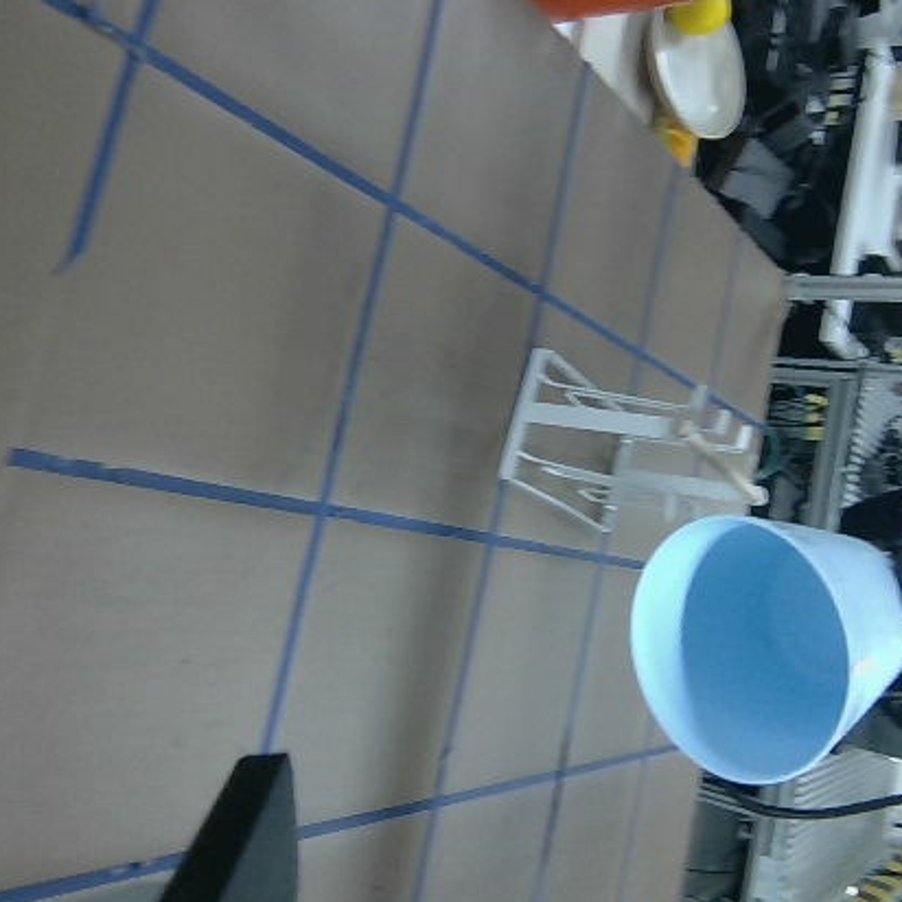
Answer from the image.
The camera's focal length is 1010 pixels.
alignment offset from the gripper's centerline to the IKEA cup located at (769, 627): 10cm right, 7cm down
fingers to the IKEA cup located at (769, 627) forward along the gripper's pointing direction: 28cm
